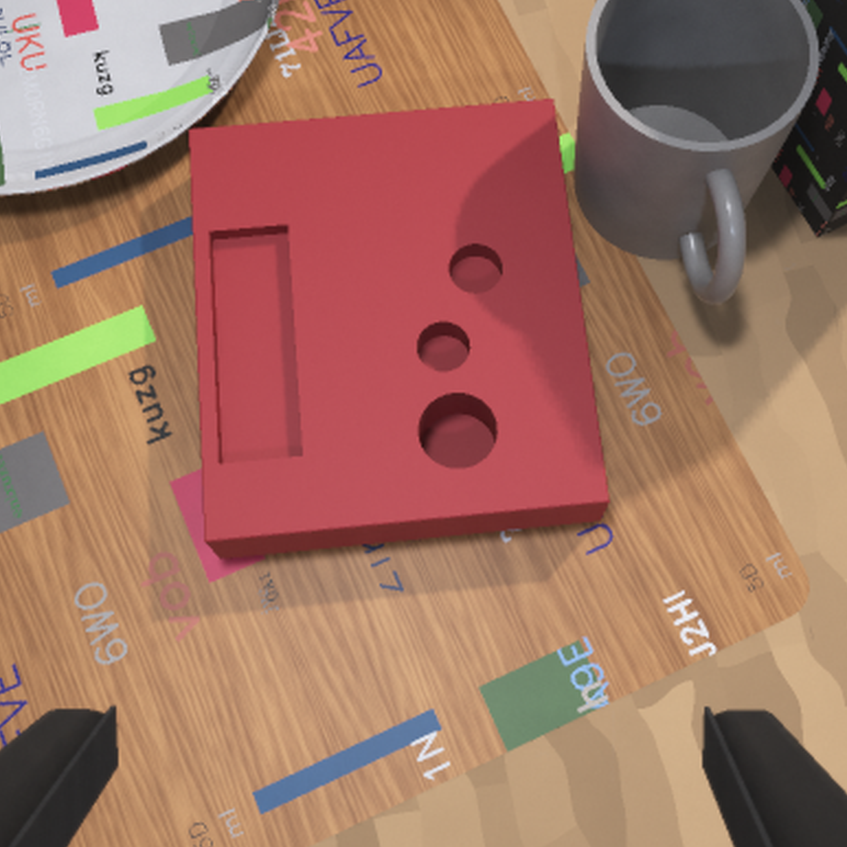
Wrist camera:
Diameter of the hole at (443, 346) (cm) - 2.0cm
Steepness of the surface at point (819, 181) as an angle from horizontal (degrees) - 90 degrees
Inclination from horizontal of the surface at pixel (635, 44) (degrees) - 88 degrees
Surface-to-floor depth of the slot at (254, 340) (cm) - 0.8cm
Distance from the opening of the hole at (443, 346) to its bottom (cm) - 1.6cm
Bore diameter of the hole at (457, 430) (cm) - 3.0cm
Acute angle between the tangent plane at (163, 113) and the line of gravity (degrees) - 70 degrees
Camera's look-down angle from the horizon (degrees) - 73 degrees
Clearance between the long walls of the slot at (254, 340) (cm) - 3.1cm
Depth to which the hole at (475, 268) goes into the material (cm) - 1.2cm
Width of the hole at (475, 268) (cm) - 2.1cm
